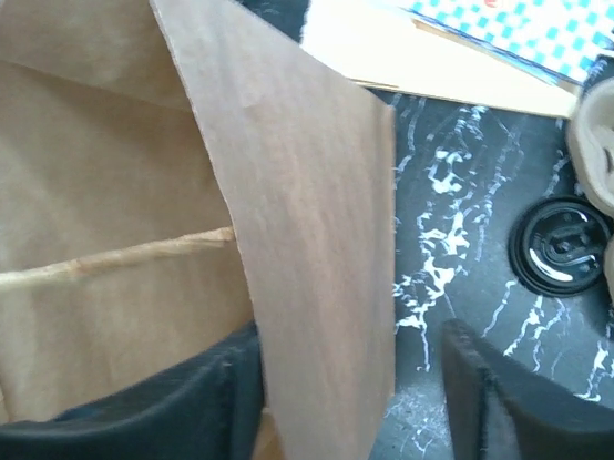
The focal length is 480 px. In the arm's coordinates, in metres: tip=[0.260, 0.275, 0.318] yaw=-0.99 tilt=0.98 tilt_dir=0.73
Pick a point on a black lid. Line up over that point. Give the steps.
Black lid: pixel (562, 232)
Spot straight below the gripper: (437, 319)
Gap right in the image: about 0.108 m
Gap up in the image: about 0.072 m
Image right, in the arm's axes = (cos(yaw), sin(yaw)) = (cos(-0.99), sin(-0.99)) = (0.549, -0.836)
Image up, in the arm's axes = (-sin(yaw), cos(yaw)) = (0.836, 0.549)
Move = gap right * image right + gap up * image up = 0.108 * (0.549, -0.836) + 0.072 * (0.836, 0.549) = (0.119, -0.051) m
New position = tip + move = (0.260, 0.275) + (0.119, -0.051) = (0.379, 0.224) m
Length of the move = sqrt(0.119^2 + (-0.051)^2) = 0.129 m
Lined up to begin with (within 0.02 m)? 0.129 >= 0.02, so no
